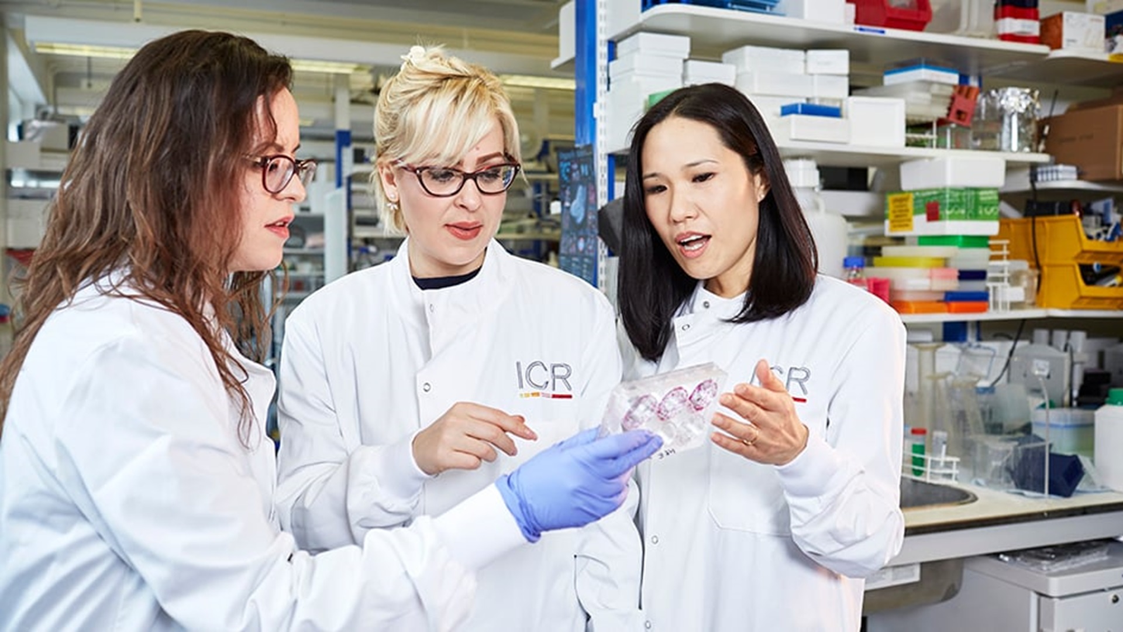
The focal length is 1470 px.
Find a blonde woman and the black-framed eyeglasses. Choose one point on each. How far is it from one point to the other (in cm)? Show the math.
Blonde woman: at (454, 362), depth ≈ 159.3 cm
Black-framed eyeglasses: at (458, 178), depth ≈ 158.1 cm
Difference across the image ≈ 19.9 cm
Depth difference = 159.3 - 158.1 = 1.2 cm
Total distance = sqrt(difference across the image^2 + depth difference^2) = sqrt(19.9^2 + 1.2^2) = 19.9 cm
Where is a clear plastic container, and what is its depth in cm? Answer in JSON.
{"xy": [667, 406], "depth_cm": 140.9}
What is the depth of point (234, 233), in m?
1.326
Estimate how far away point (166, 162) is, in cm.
126.8
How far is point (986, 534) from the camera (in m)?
2.189
